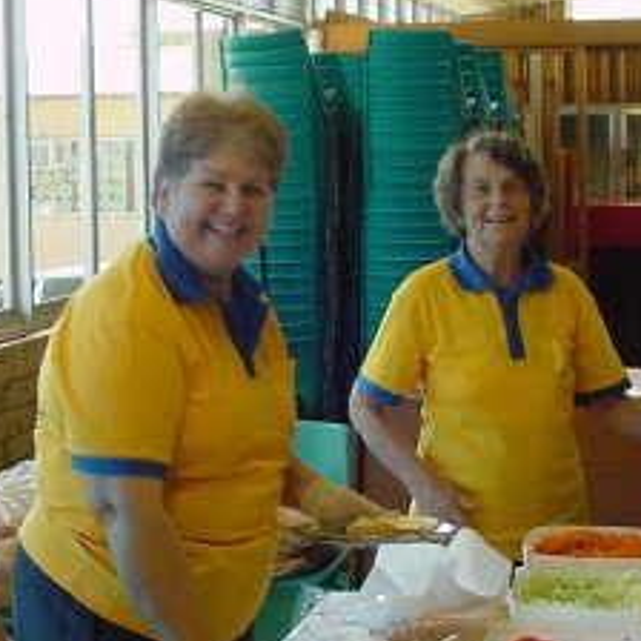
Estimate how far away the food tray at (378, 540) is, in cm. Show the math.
Edges: (311, 542), (457, 534)
Physical size ≈ 24.2 cm
Apparent size = √((457 − 311)² + (542 − 534)²) = 146 px
Focal length ≈ 1450 px
Distance = focal length × physical size ÷ apparent size = 1450 × 24.2 ÷ 146 = 240.3 cm
